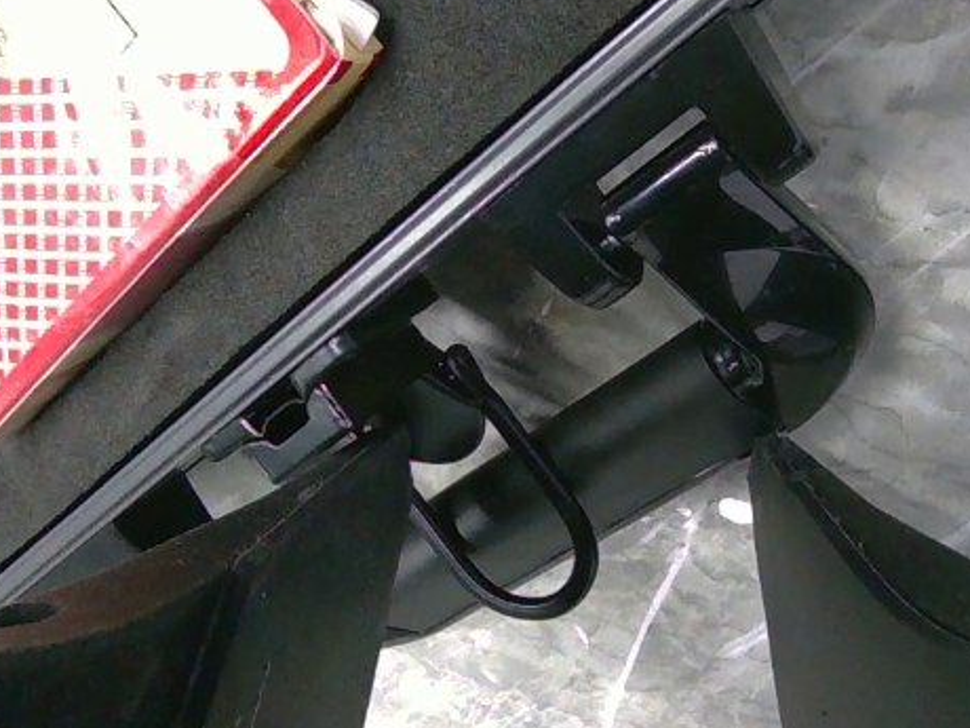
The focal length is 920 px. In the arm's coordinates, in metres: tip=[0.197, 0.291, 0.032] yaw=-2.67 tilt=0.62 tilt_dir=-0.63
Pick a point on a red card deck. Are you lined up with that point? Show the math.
Red card deck: at (32, 32)
Where the gripper would land if lowered vertically: (577, 446)
Offset right in the picture ≈ -0.049 m
Offset up in the picture ≈ 0.065 m
Picture right, in the arm's axes = (cos(yaw), sin(yaw)) = (cos(-2.67), sin(-2.67)) = (-0.891, -0.454)
Picture up, in the arm's axes = (-sin(yaw), cos(yaw)) = (0.454, -0.891)
Move = offset right × picture right + offset up × picture up = -0.049 × (-0.891, -0.454) + 0.065 × (0.454, -0.891) = (0.073, -0.036) m
New position = tip + move = (0.197, 0.291) + (0.073, -0.036) = (0.270, 0.255) m
Length of the move = √(0.073² + (-0.036)²) = 0.081 m
Lined up (within 0.02 m)? 0.081 ≥ 0.02, so no
